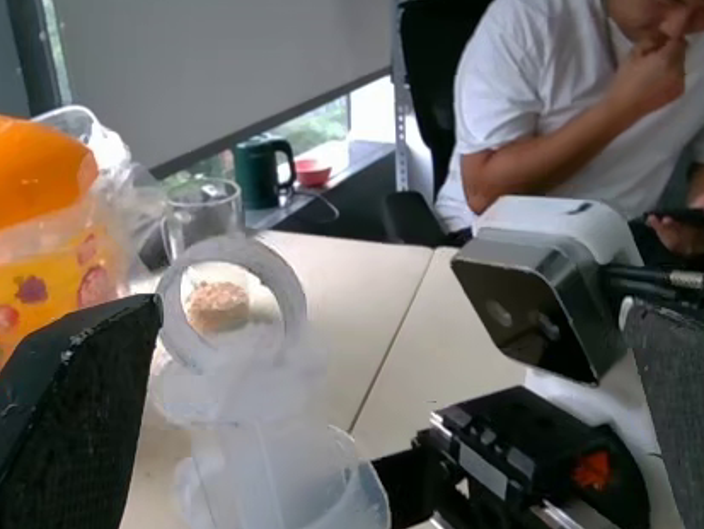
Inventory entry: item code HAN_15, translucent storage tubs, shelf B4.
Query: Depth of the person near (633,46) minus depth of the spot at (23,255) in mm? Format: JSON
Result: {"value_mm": 609}
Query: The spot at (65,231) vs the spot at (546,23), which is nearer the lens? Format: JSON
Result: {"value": "spot at (65,231)"}
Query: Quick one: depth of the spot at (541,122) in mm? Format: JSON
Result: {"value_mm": 1031}
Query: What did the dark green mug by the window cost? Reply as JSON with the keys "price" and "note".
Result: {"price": null, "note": "The photo doesn't show what the mug cost, so I can't tell."}
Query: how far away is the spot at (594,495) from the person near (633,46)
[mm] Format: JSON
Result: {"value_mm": 944}
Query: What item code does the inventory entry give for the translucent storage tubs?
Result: The code is HAN_15.
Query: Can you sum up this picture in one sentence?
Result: A cluttered pale table holds translucent plastic containers, a glass mug, an orange bag and some camera-like equipment, with someone in a white shirt sitting behind it near a window.
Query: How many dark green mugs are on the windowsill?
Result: There is one dark green mug on the windowsill.
